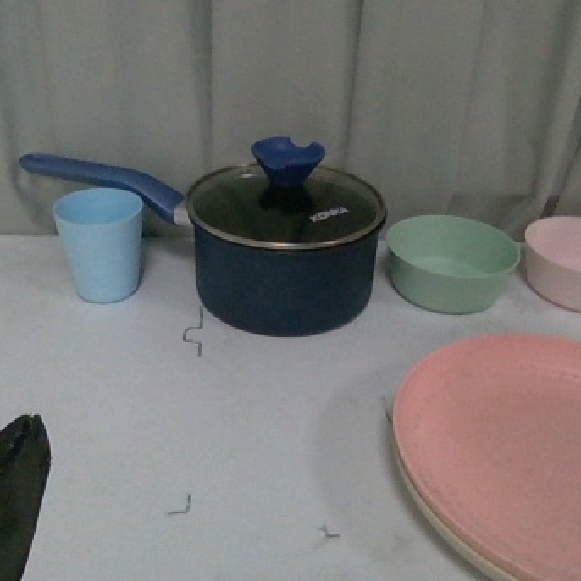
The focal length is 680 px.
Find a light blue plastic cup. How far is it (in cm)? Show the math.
Location: (100, 276)
Opposite edges: (97, 188), (97, 302)
Size in the image = 302 − 188 = 114 px
Physical size ≈ 10.1 cm
Distance from the camera = focal length × physical size / size in the image = 680 × 10.1 / 114 = 60.2 cm
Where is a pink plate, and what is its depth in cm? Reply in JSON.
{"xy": [498, 417], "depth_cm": 46.4}
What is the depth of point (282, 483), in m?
0.42
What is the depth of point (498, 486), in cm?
41.0
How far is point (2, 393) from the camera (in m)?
0.50
